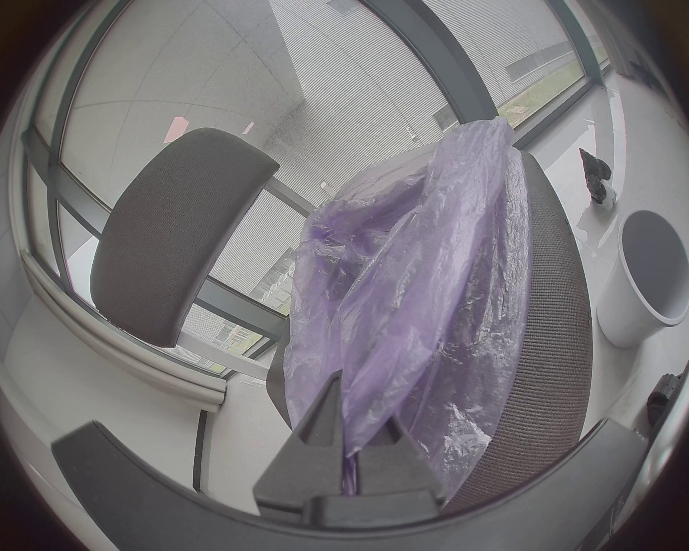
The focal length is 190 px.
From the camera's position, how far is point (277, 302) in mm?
1100

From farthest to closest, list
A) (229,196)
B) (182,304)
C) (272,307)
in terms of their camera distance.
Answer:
(272,307) > (229,196) > (182,304)

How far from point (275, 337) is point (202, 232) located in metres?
0.965

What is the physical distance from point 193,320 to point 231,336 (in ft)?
0.989

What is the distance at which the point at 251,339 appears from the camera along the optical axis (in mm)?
1302

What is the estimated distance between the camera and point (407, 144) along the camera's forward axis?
624 millimetres

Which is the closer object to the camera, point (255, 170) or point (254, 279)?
point (255, 170)

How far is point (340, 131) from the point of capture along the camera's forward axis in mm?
579

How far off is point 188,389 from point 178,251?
6.295ft

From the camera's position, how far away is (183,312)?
0.734 feet

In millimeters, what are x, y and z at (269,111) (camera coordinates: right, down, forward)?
(-274, -590, 502)

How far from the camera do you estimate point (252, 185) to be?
0.985 ft

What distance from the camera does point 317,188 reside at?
2.349ft

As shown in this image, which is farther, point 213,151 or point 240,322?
point 240,322

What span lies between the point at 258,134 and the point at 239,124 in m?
0.090

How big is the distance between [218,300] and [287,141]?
84.4 centimetres

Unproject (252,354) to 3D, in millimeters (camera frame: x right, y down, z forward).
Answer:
(-801, 678, 1428)

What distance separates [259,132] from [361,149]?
0.390 m

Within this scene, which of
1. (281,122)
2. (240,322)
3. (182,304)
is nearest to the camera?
(182,304)

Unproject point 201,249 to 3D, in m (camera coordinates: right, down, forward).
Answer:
(-0.224, -0.041, 0.244)

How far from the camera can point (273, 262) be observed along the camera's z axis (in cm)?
91.1

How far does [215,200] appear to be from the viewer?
25.7 centimetres

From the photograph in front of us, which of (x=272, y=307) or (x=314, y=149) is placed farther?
(x=272, y=307)
